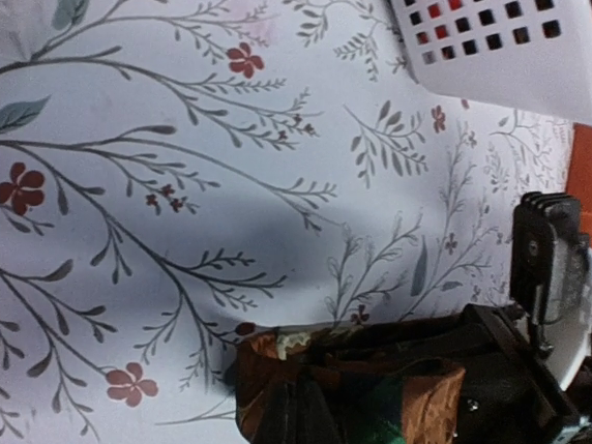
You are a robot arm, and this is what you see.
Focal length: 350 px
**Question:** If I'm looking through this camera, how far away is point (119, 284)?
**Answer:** 4.1 inches

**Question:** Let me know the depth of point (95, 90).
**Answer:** 3.7 inches

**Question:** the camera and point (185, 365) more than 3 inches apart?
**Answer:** yes

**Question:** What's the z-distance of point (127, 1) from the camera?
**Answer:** 3.7 inches

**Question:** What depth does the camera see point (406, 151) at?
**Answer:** 7.0 inches

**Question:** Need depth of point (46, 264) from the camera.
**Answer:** 3.5 inches

